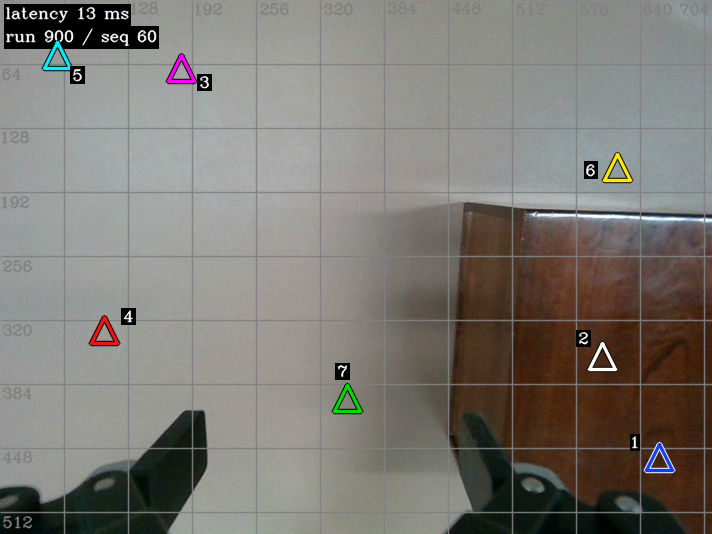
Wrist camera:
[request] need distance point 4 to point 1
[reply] approximately 687 mm
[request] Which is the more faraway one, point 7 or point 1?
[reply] point 7
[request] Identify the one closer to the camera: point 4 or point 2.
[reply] point 2
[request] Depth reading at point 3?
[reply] approximately 542 mm
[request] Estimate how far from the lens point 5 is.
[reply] approximately 537 mm
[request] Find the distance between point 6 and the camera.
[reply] approximately 572 mm
